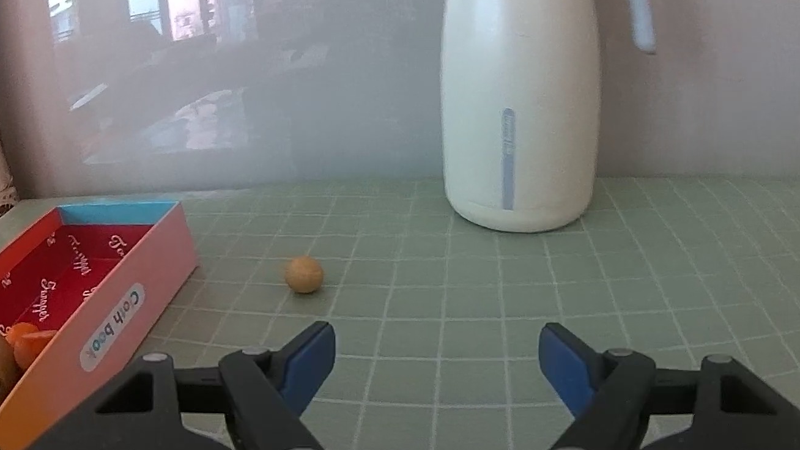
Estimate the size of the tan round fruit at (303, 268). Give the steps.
Real size ≈ 2.5 cm
Edge pixels: (303, 255), (303, 293)
Size in pixels = 293 - 255 = 38 px
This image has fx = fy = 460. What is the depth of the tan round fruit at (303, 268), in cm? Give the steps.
Depth = focal length · real size / size in pixels = 460 · 2.5 / 38 = 30.3 cm
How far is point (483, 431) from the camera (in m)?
0.20
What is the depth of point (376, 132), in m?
0.47
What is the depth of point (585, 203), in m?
0.36
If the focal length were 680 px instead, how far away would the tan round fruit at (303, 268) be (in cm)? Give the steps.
Depth = focal length · real size / size in pixels = 680 · 2.5 / 38 = 44.7 cm
